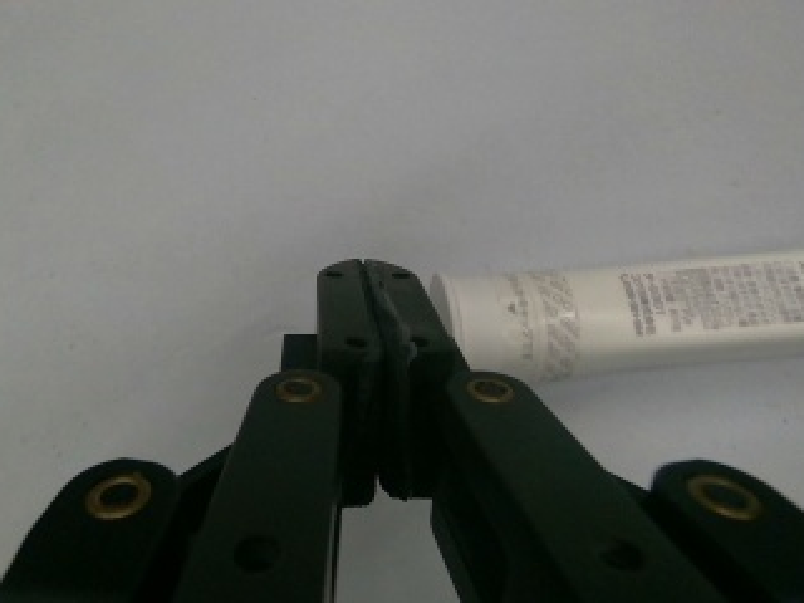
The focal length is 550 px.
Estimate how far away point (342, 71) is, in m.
0.164
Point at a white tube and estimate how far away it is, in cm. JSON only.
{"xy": [644, 312], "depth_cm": 10.9}
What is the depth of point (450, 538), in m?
0.074
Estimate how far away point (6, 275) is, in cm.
15.2
